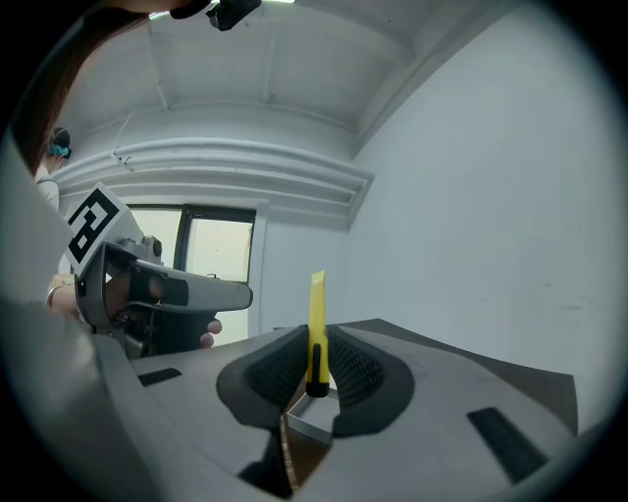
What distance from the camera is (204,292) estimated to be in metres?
0.103

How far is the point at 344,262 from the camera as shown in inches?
70.70

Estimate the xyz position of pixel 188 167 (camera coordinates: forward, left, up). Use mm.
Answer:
(1231, 1435, 966)

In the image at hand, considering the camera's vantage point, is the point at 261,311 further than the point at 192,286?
Yes

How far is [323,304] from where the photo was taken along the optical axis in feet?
0.404

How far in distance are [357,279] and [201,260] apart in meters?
1.919

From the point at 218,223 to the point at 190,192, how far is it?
511 millimetres

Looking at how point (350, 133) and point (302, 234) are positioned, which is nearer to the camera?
point (302, 234)

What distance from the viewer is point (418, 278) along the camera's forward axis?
0.861 m

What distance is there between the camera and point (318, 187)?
1719 millimetres

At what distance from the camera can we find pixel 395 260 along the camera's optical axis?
106.9 centimetres

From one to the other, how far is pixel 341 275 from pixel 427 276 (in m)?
1.050

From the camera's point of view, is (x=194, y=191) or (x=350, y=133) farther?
(x=350, y=133)

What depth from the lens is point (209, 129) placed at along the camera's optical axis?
4.527 feet

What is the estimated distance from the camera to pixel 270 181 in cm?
160.5

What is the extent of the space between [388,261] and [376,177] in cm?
84.8

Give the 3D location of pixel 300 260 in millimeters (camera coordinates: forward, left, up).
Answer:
(1649, 171, -87)

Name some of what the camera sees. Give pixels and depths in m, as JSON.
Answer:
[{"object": "knife", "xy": [318, 303], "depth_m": 0.124}]
